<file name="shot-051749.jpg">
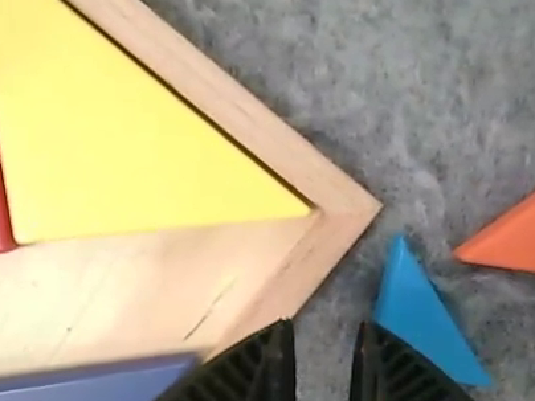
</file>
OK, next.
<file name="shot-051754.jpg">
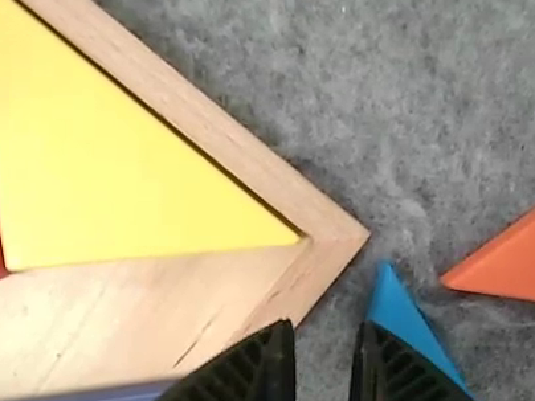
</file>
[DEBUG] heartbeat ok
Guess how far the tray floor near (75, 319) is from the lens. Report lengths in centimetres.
Its depth is about 15.3 cm.

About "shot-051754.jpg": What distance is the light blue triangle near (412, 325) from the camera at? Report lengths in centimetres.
I'd say 14.7 cm.

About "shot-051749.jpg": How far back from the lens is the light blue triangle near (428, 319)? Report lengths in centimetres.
I'd say 14.5 cm.

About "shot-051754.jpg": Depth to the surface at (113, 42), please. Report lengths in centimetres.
That's 14.4 cm.

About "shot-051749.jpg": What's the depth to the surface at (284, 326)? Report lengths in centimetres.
It's about 12.8 cm away.

